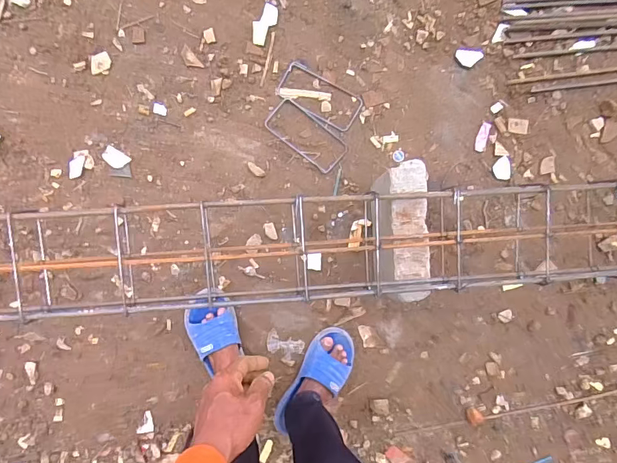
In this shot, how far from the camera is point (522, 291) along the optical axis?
1.050 m

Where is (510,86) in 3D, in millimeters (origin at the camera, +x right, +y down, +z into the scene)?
(497, -355, 1023)

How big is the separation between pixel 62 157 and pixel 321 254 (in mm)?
650

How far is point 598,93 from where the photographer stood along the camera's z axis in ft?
3.370

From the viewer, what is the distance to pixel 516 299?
1053 mm

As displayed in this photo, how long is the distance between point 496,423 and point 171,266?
918 millimetres

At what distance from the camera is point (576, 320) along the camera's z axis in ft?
3.496

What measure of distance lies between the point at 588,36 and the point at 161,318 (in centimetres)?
124.2

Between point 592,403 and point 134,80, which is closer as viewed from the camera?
point 134,80

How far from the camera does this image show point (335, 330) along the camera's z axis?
1023 mm

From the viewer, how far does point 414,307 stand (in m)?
1.049

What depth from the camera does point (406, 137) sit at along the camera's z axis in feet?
3.363

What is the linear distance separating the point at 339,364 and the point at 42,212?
78.2cm

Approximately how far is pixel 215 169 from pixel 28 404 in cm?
70.8

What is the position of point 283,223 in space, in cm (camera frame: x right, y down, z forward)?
(-6.1, -2.0, 101.4)

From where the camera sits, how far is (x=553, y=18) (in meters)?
1.005

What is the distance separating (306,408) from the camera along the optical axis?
865 mm

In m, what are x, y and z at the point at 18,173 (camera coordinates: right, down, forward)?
(-0.672, -0.135, 0.967)

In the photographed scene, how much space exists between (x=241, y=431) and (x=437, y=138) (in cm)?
82.7
